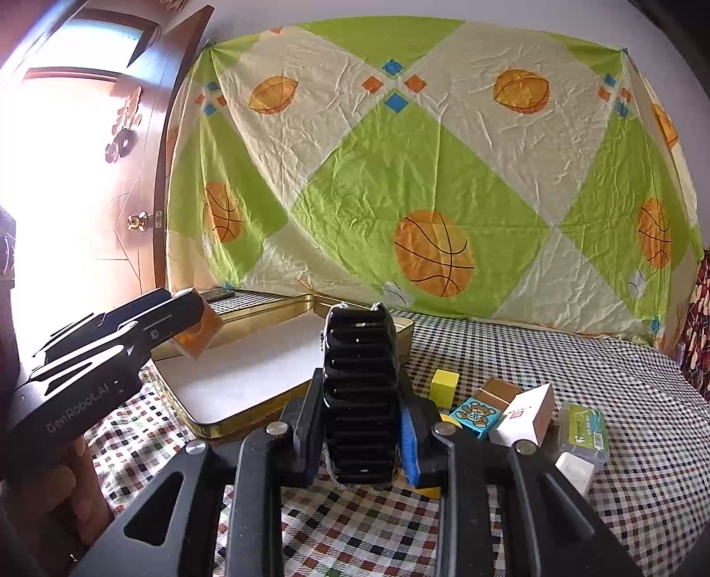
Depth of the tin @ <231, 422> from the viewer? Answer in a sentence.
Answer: From the look of it, the tin @ <231, 422> is 143 millimetres from the camera.
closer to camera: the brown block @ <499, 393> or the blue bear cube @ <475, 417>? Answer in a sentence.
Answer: Between the brown block @ <499, 393> and the blue bear cube @ <475, 417>, the one that comes first in depth is the blue bear cube.
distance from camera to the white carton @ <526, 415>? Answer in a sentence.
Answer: The depth of the white carton @ <526, 415> is 170 millimetres.
